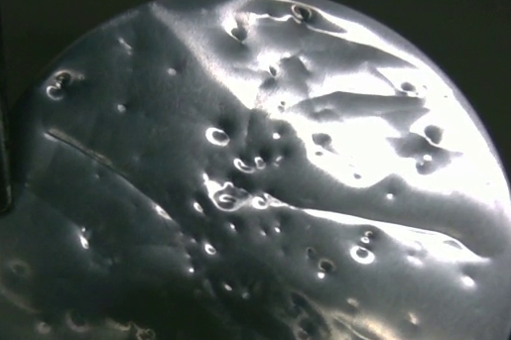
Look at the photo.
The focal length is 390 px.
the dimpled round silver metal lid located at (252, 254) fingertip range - 9.1 cm
